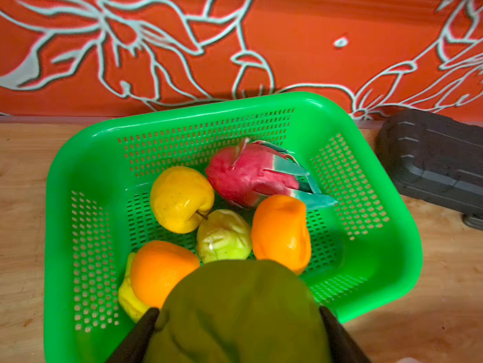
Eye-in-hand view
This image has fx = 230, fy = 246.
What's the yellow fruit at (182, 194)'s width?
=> 6 cm
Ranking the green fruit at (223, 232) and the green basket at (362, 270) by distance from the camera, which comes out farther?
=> The green basket
